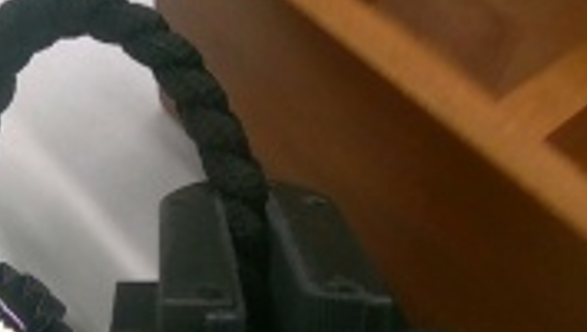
Quick sanity check: the spot at (187, 207) more than 4cm out from the camera? yep
Is the separation between the spot at (492, 141) and the camera under 20cm? yep
Give me the range from the camera to the spot at (456, 31). About 16.7cm.
What's farther from the viewpoint: the spot at (1, 204) or the spot at (1, 270)? Looks like the spot at (1, 204).
Quick one: depth of the spot at (389, 131)? Around 10.1cm.
